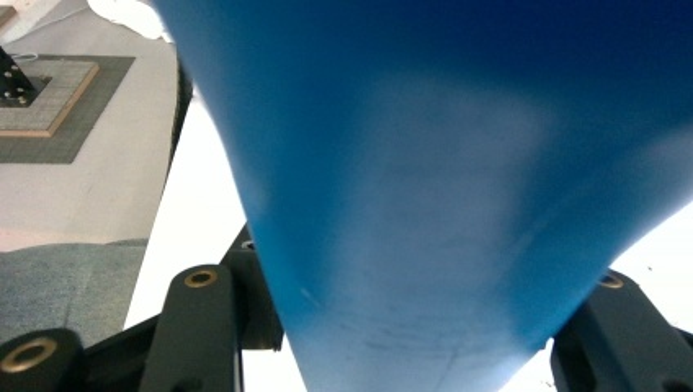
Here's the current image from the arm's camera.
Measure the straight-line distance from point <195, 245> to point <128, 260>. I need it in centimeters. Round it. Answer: approximately 18 cm
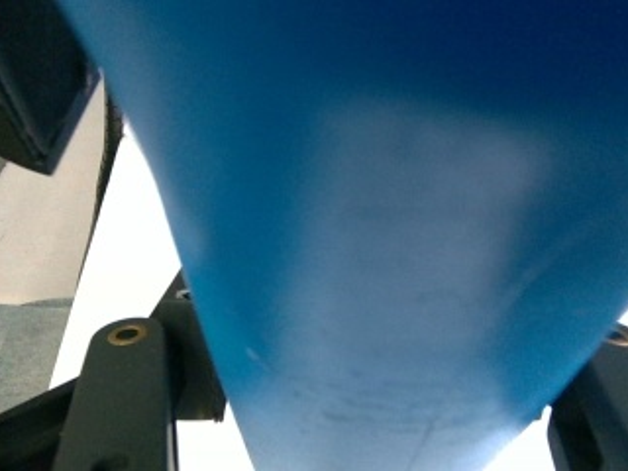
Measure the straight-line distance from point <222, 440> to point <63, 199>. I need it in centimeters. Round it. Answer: approximately 115 cm
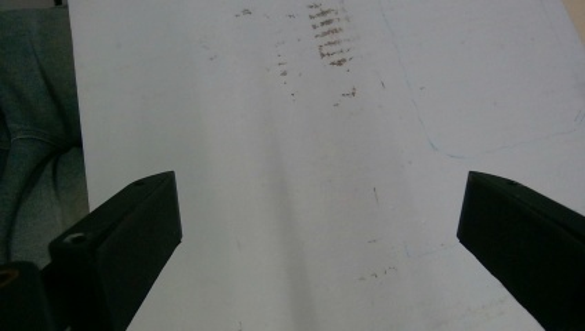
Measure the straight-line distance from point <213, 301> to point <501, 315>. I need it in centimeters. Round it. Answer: approximately 24 cm
